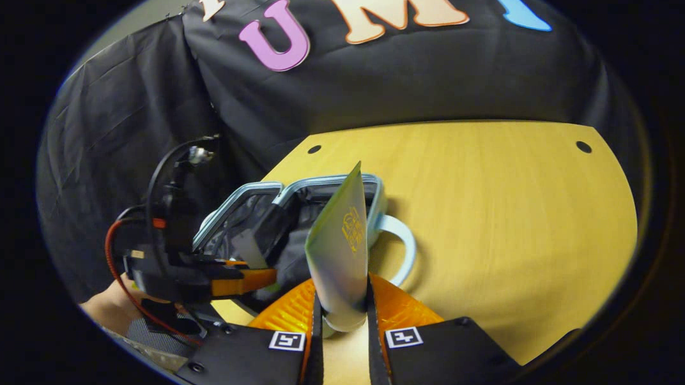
(1) what is distance of pixel (253, 105) to the camera
[mm] Number only.
Solution: 753
(2) Could you estimate how far pixel (448, 85) is from the camera (mm)? Number only.
Solution: 451
(3) What depth does the camera see pixel (288, 92) at (mm)? Number only.
Solution: 656
(4) I want to know how far pixel (393, 241) is from the camera. [mm] Number only.
Solution: 343
(5) Could you estimate how far pixel (306, 176) is from the camera (mm)? Number only.
Solution: 604
(6) In this photo, does pixel (388, 189) lie less than 900mm from the point the shot was taken from?
Solution: Yes.
(7) How far does pixel (426, 62) lie from the point of view of this shot (mm)? Number only.
Solution: 422
